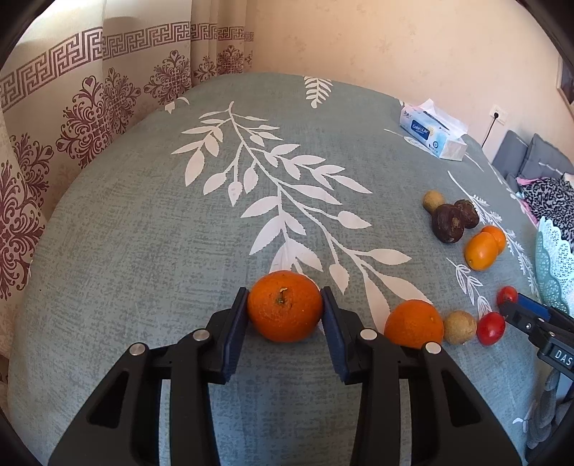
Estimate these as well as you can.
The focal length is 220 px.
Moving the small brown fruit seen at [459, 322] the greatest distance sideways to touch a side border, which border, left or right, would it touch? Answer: Left.
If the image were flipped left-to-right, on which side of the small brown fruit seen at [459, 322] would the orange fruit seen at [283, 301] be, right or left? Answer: Right.
